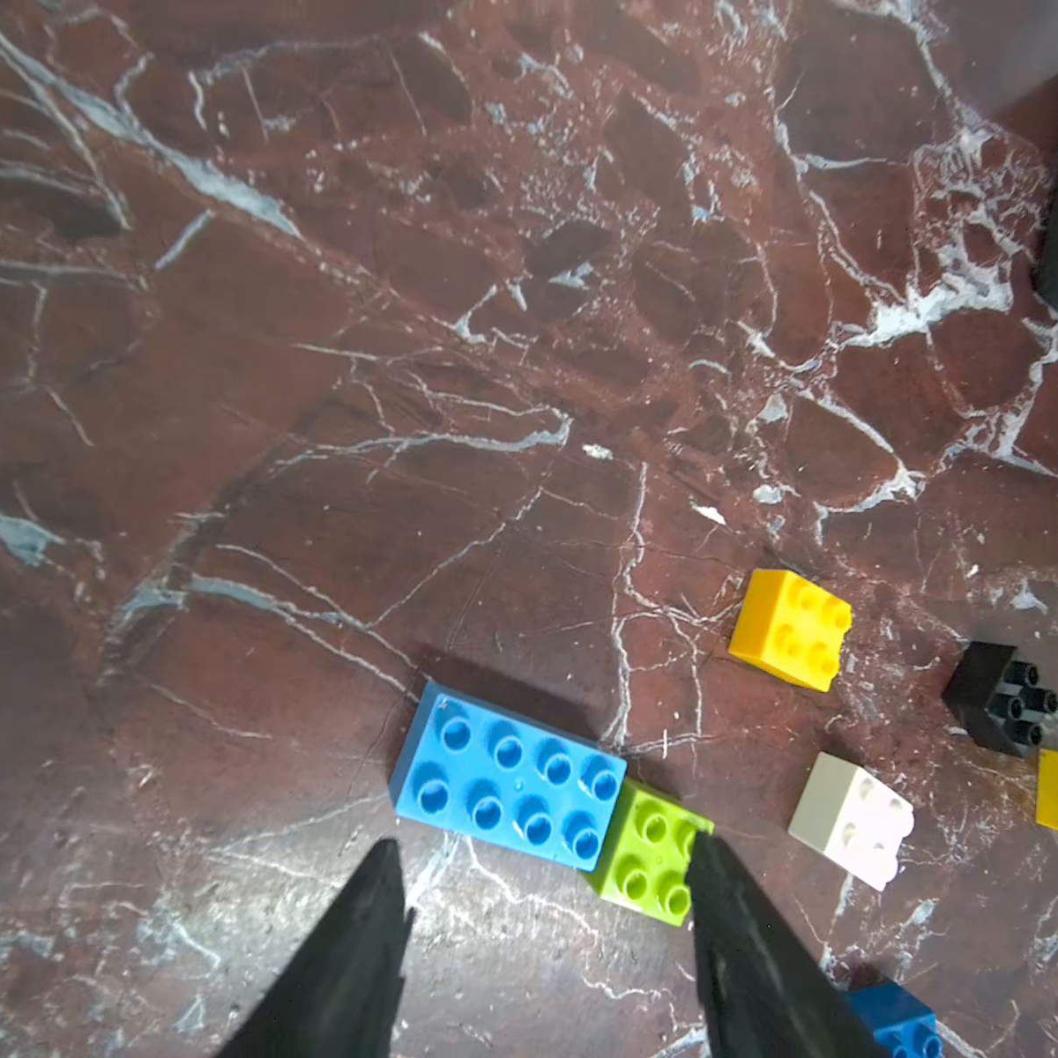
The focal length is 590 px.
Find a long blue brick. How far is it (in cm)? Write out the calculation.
Position in the image: (507, 789)
Opposite edges: (405, 744), (611, 819)
Apparent size = √((611 - 405)² + (819 - 744)²) = 219 px
Actual size ≈ 6.6 cm
Depth = focal length · actual size / apparent size = 590 · 6.6 / 219 = 17.8 cm
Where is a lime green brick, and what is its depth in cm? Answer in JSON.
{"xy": [651, 867], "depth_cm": 18.4}
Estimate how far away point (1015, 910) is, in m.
0.27
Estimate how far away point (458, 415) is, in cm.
18.9
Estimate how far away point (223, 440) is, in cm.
16.5
